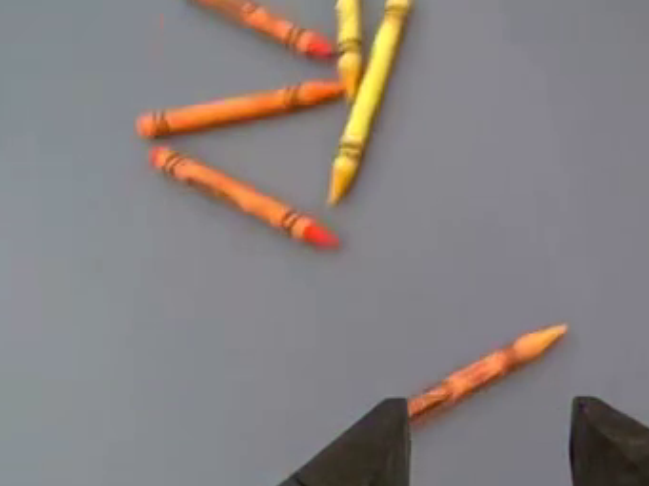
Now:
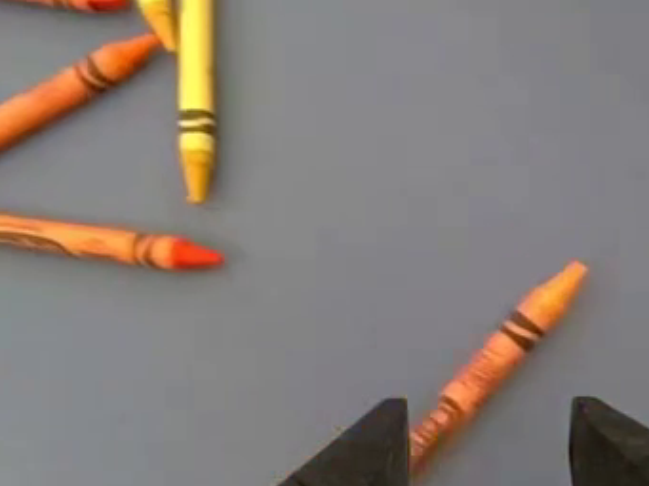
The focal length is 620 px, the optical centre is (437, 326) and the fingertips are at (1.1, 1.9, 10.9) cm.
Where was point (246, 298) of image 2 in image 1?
[345, 274]
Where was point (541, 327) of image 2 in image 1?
[524, 358]
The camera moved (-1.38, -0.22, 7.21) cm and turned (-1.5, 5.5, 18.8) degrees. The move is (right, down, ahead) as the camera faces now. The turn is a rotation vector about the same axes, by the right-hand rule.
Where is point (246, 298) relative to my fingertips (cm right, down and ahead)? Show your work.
Match in image 1: (345, 274)
Lens distortion: small, but there's too little parallax to triangulate reliably
Depth: about 16.3 cm
Right of the camera = (x - centre x) * depth / focal length = (246 - 437) * 16.3 / 620 = -5.0 cm
Down from the camera = (y - centre y) * depth / focal length = (298 - 326) * 16.3 / 620 = -0.7 cm
From the fingertips = (right, down, depth) - fingertips = (-5.0, -0.7, 16.3) - (1.1, 1.9, 10.9) = (-6.1, -2.6, 5.4) cm
Between the fingers? no
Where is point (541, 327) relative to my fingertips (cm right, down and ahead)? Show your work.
Match in image 1: (524, 358)
Lens distortion: small
Without the rotation = (524, 358) rotated by (1.5, -5.5, -18.8) degrees = (468, 322)
Disparity in x = 468 - 541 = -73 px
Pixels from centre = 468 - 437 = 31 px
Depth = (focal length * move right - pixels from centre * move ahead) / disparity = (620 * (-1.38) - 31 * 7.21) / (-73) = (-855.6 - 223.51) / (-73) = -1079.11 / (-73) = 14.8 cm
Right of the camera = (x - centre x) * depth / focal length = (541 - 437) * 14.8 / 620 = 2.5 cm
Down from the camera = (y - centre y) * depth / focal length = (327 - 326) * 14.8 / 620 = 0.0 cm
From the fingertips = (right, down, depth) - fingertips = (2.5, 0.0, 14.8) - (1.1, 1.9, 10.9) = (1.4, -1.9, 3.9) cm
Between the fingers? no
